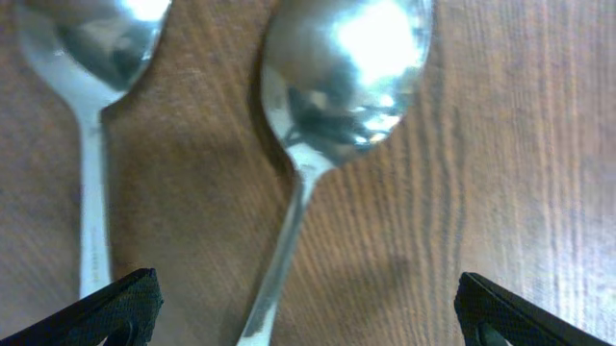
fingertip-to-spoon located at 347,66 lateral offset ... right 1.2 cm
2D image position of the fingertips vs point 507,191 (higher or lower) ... lower
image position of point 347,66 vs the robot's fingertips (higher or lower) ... higher
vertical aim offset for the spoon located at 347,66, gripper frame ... up 6.2 cm
